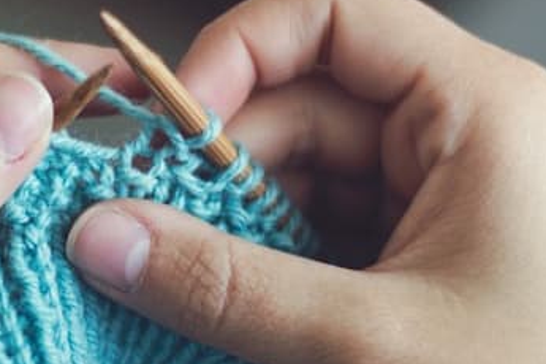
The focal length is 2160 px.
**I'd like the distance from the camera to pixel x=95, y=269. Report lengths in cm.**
roughly 46.6 centimeters

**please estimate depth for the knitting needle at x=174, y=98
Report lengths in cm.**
roughly 46.2 centimeters

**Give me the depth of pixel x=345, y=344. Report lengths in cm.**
roughly 44.7 centimeters

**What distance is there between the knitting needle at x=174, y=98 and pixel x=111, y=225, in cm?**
roughly 3.0 centimeters

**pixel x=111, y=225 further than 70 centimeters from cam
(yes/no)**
no

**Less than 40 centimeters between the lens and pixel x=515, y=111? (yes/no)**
no

